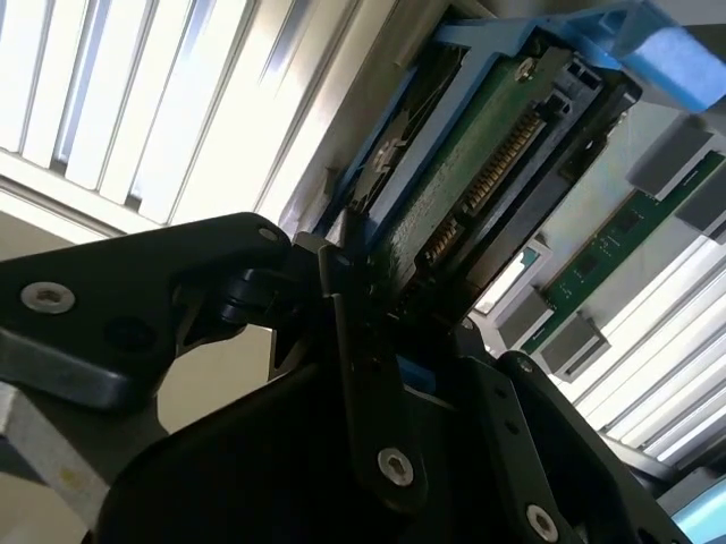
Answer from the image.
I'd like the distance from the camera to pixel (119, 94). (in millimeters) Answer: The camera is 225 mm from pixel (119, 94).
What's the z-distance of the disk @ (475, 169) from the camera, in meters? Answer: Close to 0.11 m.
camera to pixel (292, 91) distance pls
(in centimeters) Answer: I'd say 22 cm.
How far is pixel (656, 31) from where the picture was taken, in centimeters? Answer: It's roughly 8 cm from the lens.
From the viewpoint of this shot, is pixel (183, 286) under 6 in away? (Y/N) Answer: Y
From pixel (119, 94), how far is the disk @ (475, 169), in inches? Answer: Approximately 8 in.
